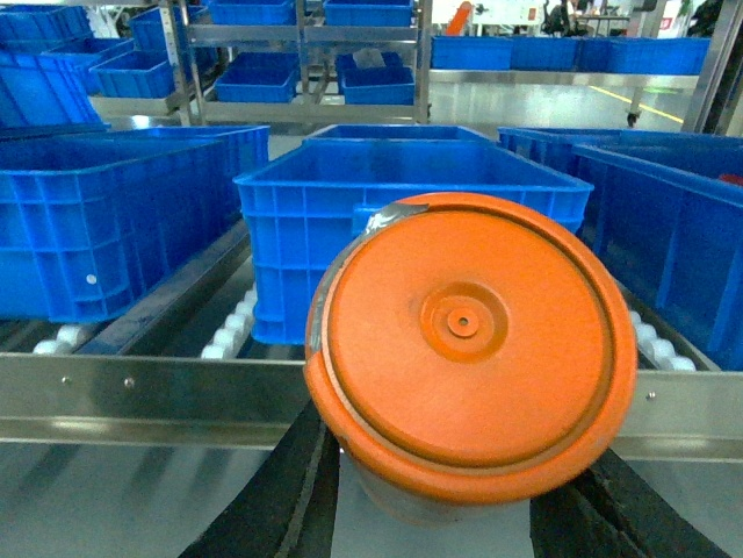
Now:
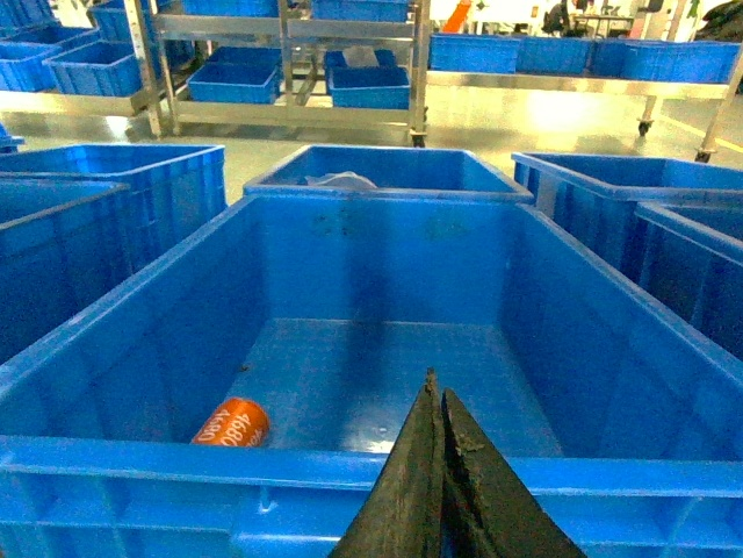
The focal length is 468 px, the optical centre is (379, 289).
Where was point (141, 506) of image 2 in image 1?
[315, 207]
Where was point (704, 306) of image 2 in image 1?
[606, 199]
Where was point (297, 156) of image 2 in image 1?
[329, 130]
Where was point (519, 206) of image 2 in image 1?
[490, 146]
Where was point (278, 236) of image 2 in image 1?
[326, 171]
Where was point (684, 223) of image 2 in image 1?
[595, 150]
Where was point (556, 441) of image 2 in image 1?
hidden
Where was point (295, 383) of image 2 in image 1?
hidden
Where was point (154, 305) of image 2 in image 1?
[279, 177]
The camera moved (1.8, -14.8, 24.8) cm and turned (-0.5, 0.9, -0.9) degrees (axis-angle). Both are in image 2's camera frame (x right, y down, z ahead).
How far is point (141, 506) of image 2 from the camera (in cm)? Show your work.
Match in image 1: (315, 207)
Lens distortion: small
Without the rotation = (315, 207) rotated by (0.5, -0.9, 0.9) degrees = (309, 202)
Disparity in y = 202 − 506 = -304 px
Pixels from centre = 202 − 289 = -87 px
Depth = (focal length × move down − pixels from centre × move ahead) / disparity = (468 × (-14.8) − (-87) × 24.8) / (-304) = (-6926.4 − (-2157.6)) / (-304) = -4768.8 / (-304) = 15.7 cm
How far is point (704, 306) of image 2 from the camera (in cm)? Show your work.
Match in image 1: (606, 199)
Lens distortion: small
Without the rotation = (606, 199) rotated by (0.5, -0.9, 0.9) degrees = (599, 199)
Disparity in y = 199 − 306 = -107 px
Pixels from centre = 199 − 289 = -90 px
Depth = (focal length × move down − pixels from centre × move ahead) / disparity = (468 × (-14.8) − (-90) × 24.8) / (-107) = (-6926.4 − (-2232)) / (-107) = -4694.4 / (-107) = 43.9 cm
